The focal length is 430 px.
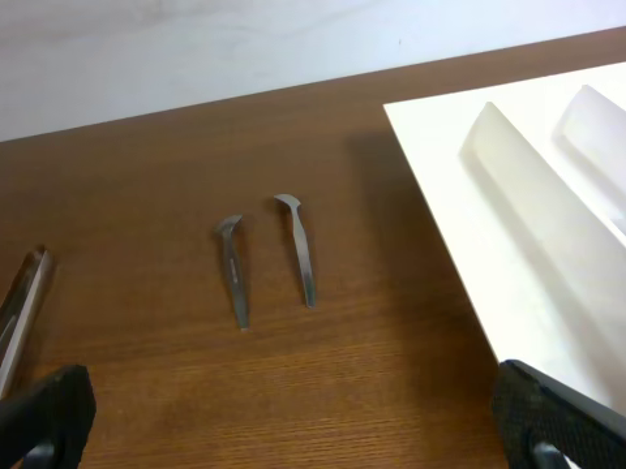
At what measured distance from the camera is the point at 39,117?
1.926ft

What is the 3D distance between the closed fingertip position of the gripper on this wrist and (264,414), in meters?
0.165

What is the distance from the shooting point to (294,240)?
34.8cm

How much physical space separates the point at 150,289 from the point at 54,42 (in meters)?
0.408

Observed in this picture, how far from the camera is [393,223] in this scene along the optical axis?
0.350 metres

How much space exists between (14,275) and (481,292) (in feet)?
1.260

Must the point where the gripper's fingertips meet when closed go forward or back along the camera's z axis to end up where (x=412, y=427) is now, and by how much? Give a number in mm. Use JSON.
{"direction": "forward", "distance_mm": 131}

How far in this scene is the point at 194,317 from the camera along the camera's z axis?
0.997ft

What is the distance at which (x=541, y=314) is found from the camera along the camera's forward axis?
10.57 inches

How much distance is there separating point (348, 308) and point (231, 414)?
0.102m

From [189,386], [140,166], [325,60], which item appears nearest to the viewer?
[189,386]

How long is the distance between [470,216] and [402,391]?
0.162 meters

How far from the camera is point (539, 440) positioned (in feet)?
0.270

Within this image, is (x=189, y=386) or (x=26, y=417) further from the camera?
(x=189, y=386)

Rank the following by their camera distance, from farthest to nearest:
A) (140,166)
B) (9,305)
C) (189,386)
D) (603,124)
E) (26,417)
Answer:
(140,166) → (603,124) → (9,305) → (189,386) → (26,417)

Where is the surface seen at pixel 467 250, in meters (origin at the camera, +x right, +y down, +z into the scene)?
(0.090, 0.010, 0.252)

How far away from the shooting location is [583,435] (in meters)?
0.069

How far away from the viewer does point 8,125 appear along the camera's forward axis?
0.590 metres

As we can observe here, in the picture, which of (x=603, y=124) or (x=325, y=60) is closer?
(x=603, y=124)

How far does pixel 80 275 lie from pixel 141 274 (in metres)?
0.059

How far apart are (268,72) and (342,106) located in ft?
0.430

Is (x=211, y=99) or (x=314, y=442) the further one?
(x=211, y=99)

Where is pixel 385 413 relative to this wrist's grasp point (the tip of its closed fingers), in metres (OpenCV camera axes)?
(0.044, 0.065, 0.139)

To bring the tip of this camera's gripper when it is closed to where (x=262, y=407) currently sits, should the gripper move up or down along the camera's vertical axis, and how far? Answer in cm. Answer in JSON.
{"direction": "down", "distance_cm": 6.7}

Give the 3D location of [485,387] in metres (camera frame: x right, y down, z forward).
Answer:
(0.096, 0.085, 0.238)

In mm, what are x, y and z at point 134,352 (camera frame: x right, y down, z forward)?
(-123, 82, 287)

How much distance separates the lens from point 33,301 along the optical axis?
0.327 meters
